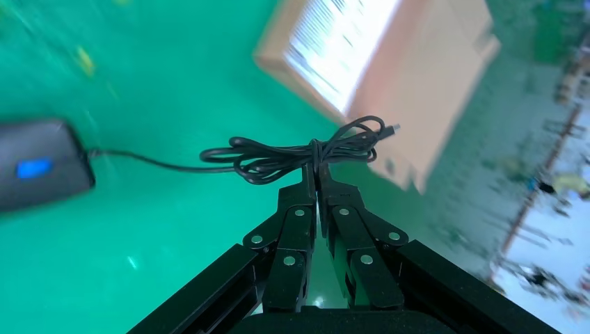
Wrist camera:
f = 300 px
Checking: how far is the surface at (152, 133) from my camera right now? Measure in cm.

I'd estimate 27.8 centimetres.

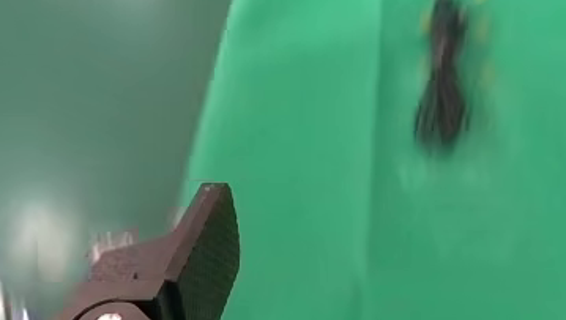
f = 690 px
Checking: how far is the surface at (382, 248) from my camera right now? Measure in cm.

I'd estimate 52.7 centimetres.

